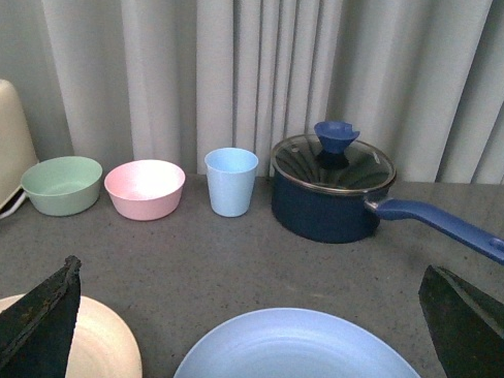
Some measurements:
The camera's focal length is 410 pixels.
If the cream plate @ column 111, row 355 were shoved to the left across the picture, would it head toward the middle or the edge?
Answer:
The edge.
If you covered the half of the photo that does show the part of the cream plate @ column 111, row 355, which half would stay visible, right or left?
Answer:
Right.
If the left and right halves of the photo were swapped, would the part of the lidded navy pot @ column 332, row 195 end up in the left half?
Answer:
Yes.
